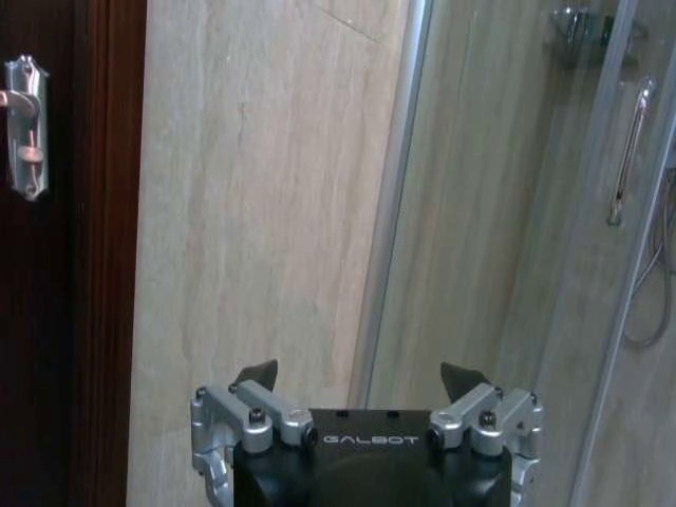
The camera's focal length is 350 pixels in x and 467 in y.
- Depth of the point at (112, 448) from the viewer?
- 53.4 cm
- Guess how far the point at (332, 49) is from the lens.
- 65.6 cm
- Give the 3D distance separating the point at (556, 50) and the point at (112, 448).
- 87.0 cm
